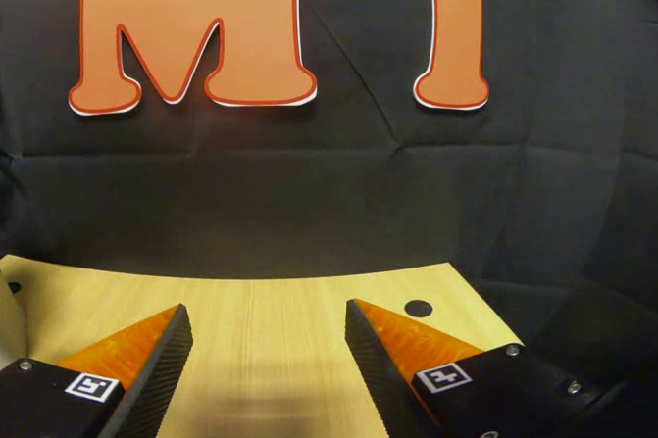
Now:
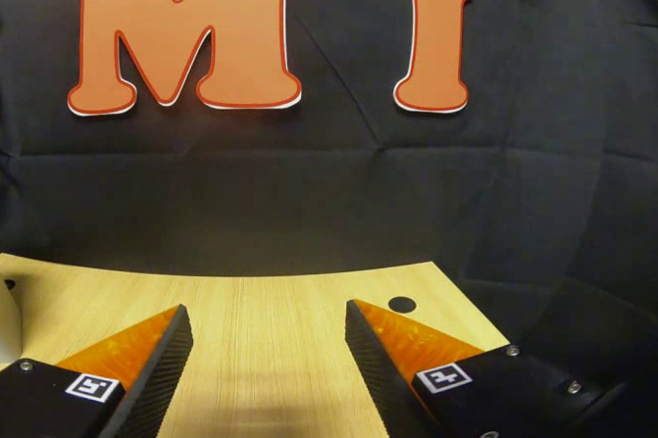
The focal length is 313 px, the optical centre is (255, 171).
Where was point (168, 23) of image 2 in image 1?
[173, 15]
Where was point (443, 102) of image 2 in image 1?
[464, 98]
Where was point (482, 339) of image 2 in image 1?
[493, 341]
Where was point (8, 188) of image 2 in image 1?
[11, 190]
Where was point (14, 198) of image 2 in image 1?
[17, 200]
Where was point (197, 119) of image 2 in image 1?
[206, 117]
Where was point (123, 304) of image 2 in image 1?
[131, 306]
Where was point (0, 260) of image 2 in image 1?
[4, 262]
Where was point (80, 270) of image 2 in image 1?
[88, 273]
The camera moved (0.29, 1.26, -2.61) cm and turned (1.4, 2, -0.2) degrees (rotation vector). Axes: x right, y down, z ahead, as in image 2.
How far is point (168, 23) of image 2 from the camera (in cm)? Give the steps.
Same point in image 1: (173, 15)
Lens distortion: too large to triangulate
Depth ≈ 41.1 cm
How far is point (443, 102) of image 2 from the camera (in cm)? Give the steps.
Same point in image 1: (464, 98)
Lens distortion: too large to triangulate
Depth ≈ 47.9 cm
